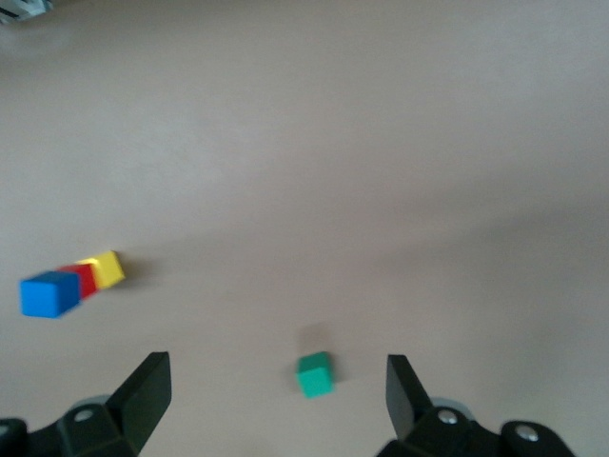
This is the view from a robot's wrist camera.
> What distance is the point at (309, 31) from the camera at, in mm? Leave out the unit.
534
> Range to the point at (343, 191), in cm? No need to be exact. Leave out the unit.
58
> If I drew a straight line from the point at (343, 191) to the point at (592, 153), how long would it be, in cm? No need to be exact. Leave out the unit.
38
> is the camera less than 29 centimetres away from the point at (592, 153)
No.
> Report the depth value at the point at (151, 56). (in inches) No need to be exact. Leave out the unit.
22
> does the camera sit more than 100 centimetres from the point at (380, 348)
No.
